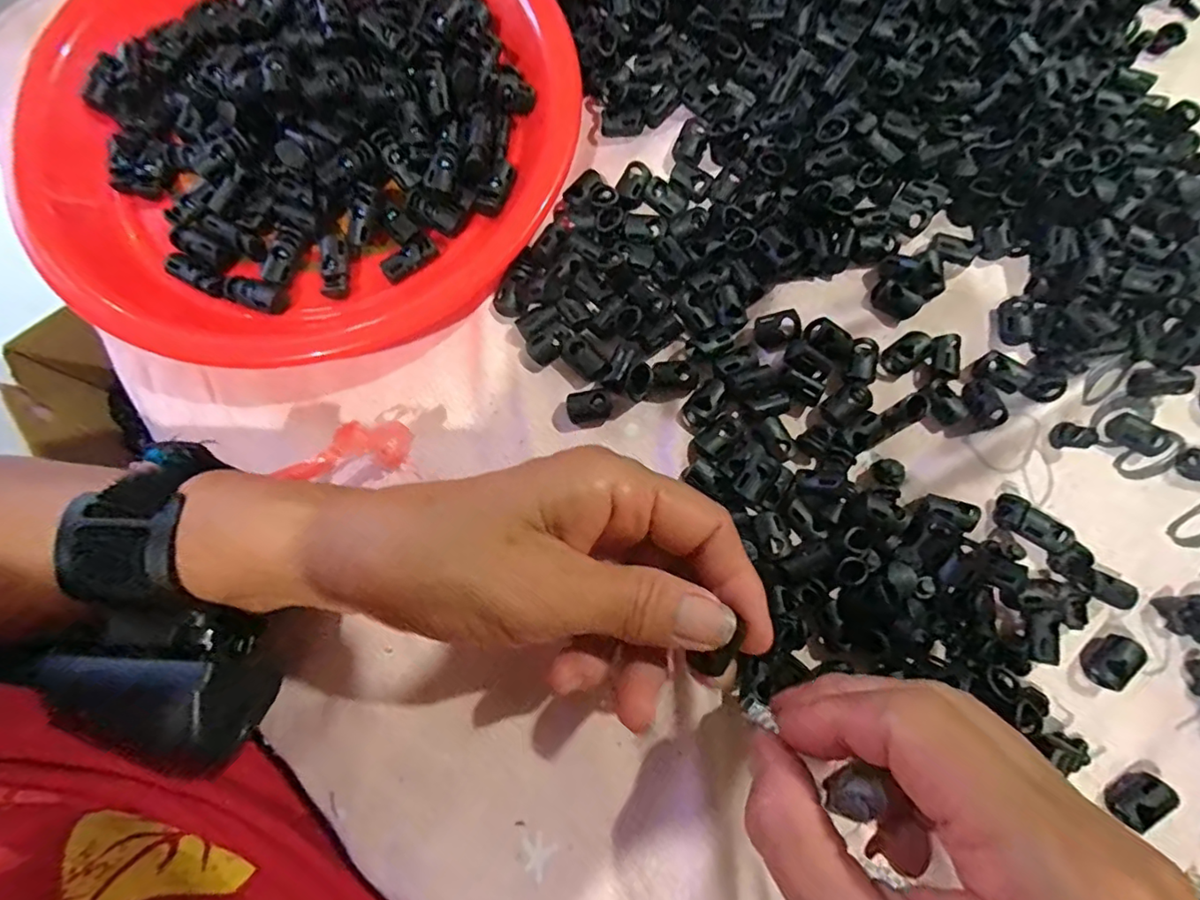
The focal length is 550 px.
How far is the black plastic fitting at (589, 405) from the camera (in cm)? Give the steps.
Opposite edges: (565, 407), (613, 407)
True size ≈ 2.1 cm
Size in pixels = 613 - 565 = 48 px
Distance = focal length · true size / size in pixels = 550 · 2.1 / 48 = 24.1 cm
